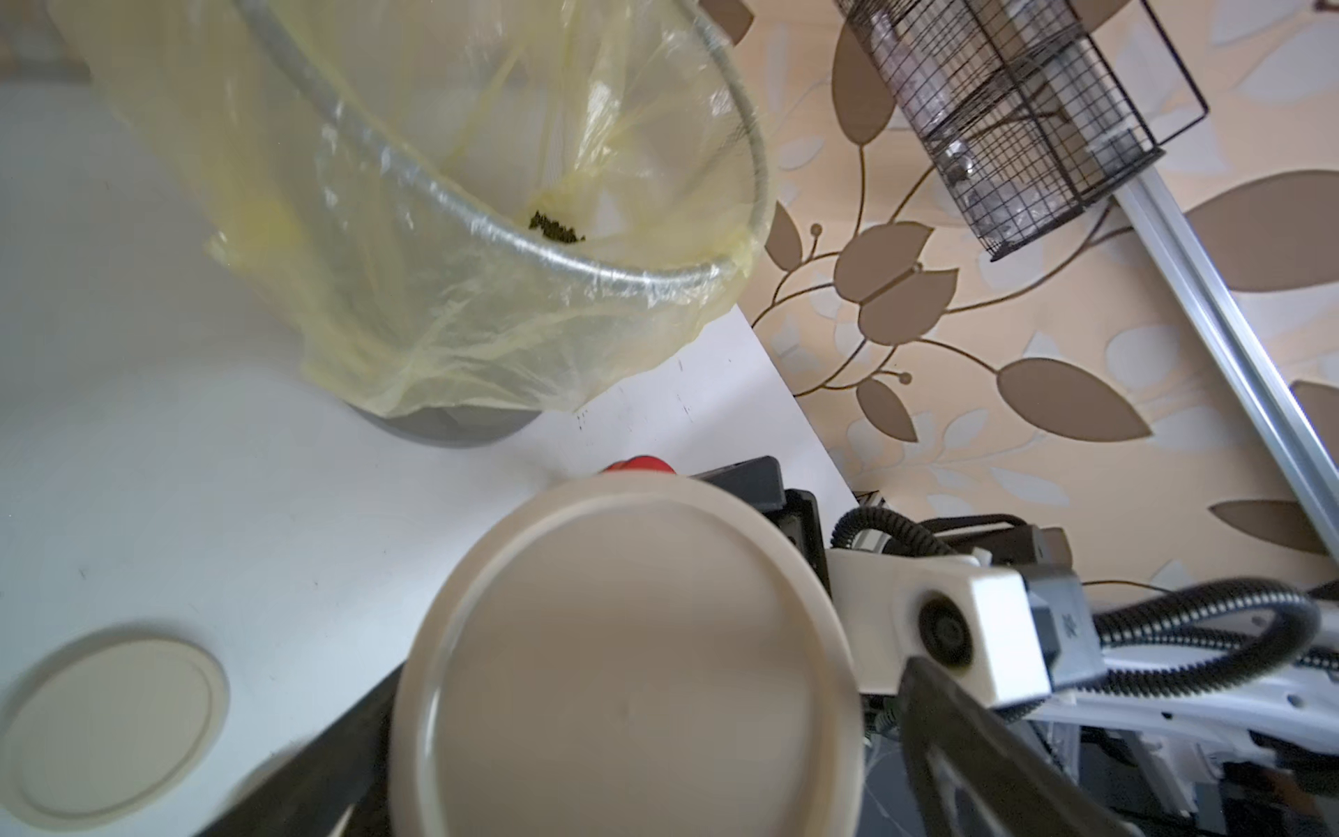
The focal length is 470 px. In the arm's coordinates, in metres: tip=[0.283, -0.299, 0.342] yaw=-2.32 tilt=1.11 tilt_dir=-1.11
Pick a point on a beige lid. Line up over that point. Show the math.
Beige lid: at (622, 666)
Where the gripper would land: (404, 703)
Error right in the image ≈ -0.017 m, after correcting for the viewing angle (in raw pixels, the point is right of the landing spot)
Error up in the image ≈ 0.002 m
Image right, in the arm's axes = (cos(yaw), sin(yaw)) = (cos(-2.32), sin(-2.32)) = (-0.681, -0.732)
Image up, in the arm's axes = (-sin(yaw), cos(yaw)) = (0.732, -0.681)
Move = error right · image right + error up · image up = -0.017 · (-0.681, -0.732) + 0.002 · (0.732, -0.681) = (0.013, 0.011) m
New position = tip + move = (0.283, -0.299) + (0.013, 0.011) = (0.296, -0.288) m
Distance to move = √(0.013² + 0.011²) = 0.017 m
Lined up already (within 0.02 m)? 0.017 < 0.02, so yes
